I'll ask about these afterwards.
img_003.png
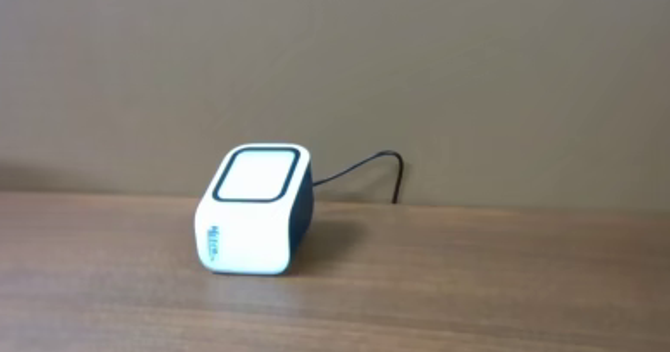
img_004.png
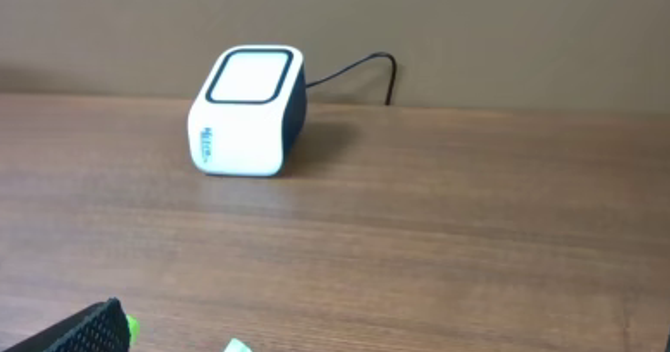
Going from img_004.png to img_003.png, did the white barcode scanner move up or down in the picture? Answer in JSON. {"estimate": "down"}
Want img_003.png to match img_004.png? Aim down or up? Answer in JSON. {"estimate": "down"}
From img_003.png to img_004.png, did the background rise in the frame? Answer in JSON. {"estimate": "yes"}
